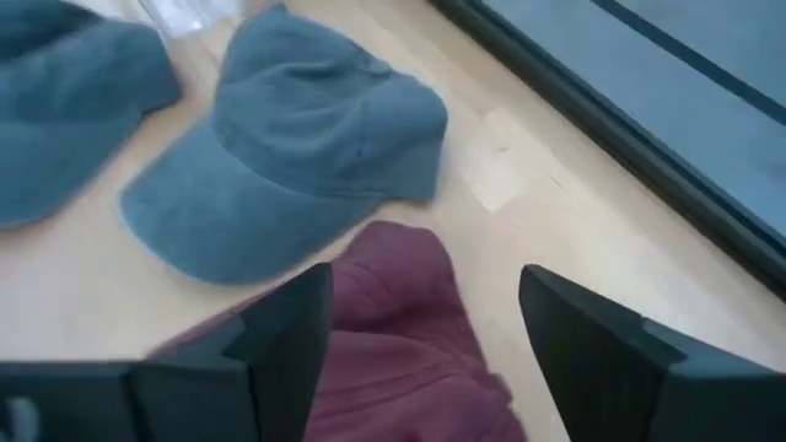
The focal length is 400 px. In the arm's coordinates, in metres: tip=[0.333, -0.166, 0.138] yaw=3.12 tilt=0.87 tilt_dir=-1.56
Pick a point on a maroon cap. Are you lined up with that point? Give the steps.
Maroon cap: pixel (393, 344)
Spot straight below the gripper: (422, 357)
Error right in the picture ≈ -0.014 m
Error up in the picture ≈ 0.006 m
Picture right, in the arm's axes = (cos(yaw), sin(yaw)) = (cos(3.12), sin(3.12)) = (-1.000, 0.022)
Picture up, in the arm's axes = (-sin(yaw), cos(yaw)) = (-0.022, -1.000)
Move = error right × picture right + error up × picture up = -0.014 × (-1.000, 0.022) + 0.006 × (-0.022, -1.000) = (0.014, -0.006) m
Goal = tip + move = (0.333, -0.166) + (0.014, -0.006) = (0.347, -0.172) m
Distance to move = √(0.014² + (-0.006)²) = 0.015 m
Lined up (within 0.02 m)? 0.015 < 0.02, so yes
